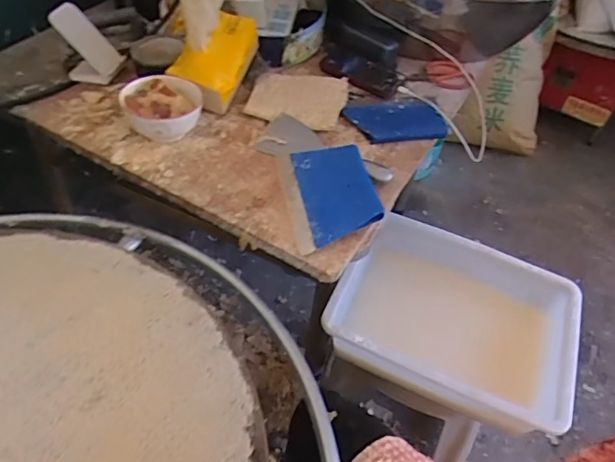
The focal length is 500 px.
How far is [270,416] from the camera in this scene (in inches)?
41.28

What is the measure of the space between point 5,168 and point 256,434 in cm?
101.1

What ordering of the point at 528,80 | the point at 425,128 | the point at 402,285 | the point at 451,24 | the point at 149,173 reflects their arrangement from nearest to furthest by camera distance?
the point at 149,173, the point at 425,128, the point at 402,285, the point at 451,24, the point at 528,80

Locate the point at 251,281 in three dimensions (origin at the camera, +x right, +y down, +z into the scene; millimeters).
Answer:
(-145, 132, 1290)

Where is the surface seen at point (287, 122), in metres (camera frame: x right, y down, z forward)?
(-0.034, -0.181, 0.825)

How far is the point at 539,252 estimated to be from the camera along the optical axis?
1.458 m

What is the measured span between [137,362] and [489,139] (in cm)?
148.3

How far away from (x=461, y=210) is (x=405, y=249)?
73.2 centimetres

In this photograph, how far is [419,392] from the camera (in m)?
0.759

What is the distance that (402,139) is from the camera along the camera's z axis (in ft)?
2.705

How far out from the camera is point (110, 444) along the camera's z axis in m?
0.438

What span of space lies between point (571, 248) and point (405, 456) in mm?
1155

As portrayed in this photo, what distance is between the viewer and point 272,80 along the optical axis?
0.922m

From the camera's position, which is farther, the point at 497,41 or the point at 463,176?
the point at 463,176

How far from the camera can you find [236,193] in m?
0.707

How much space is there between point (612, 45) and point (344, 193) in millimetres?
1292

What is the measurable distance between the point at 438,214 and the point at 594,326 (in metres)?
0.522

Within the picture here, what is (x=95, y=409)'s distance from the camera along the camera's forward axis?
45.8cm

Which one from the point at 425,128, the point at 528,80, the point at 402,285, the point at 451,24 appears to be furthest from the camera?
the point at 528,80

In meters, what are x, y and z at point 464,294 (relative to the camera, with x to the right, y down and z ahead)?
(0.288, 0.115, 0.906)

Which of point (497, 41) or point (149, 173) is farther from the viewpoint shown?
point (497, 41)

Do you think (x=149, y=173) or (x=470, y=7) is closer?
(x=149, y=173)

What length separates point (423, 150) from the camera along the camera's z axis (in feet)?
2.672
